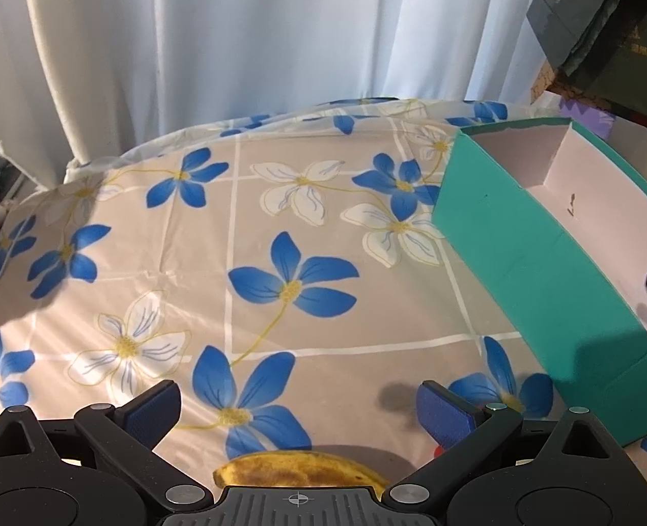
Distance of the spotted banana at [301, 470] from the lens? Round it. Write numbers in words.
eight inches

What depth would a depth sensor at the camera report for pixel [289, 483]? Round it. Write numbers in words.
eight inches

Tell me the distance from the camera to pixel [457, 363]. Round it. Write numbers in words.
eleven inches

Based on this photo, what's the distance between the spotted banana at [301, 470] and pixel [554, 411]? Round it. Write numbers in words.
eight inches

From this vantage point, how far off is pixel [554, 411]? Round it. Write numbers in words.
ten inches

Estimate depth: the flowered table at [173, 281]. Round it. Write numbers in words.
thirteen inches

